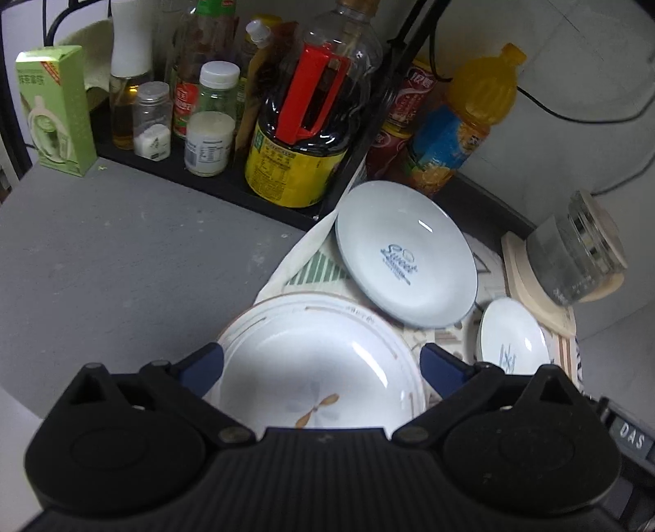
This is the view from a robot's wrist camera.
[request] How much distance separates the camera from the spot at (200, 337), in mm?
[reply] ~258 millimeters
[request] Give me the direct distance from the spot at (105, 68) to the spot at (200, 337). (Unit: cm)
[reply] ~34.2 centimeters
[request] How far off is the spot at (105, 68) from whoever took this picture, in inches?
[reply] ~9.1 inches
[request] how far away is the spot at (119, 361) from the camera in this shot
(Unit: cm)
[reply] ~21.9 centimeters
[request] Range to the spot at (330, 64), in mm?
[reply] ~205 millimeters
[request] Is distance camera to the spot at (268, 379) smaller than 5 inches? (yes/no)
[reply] no
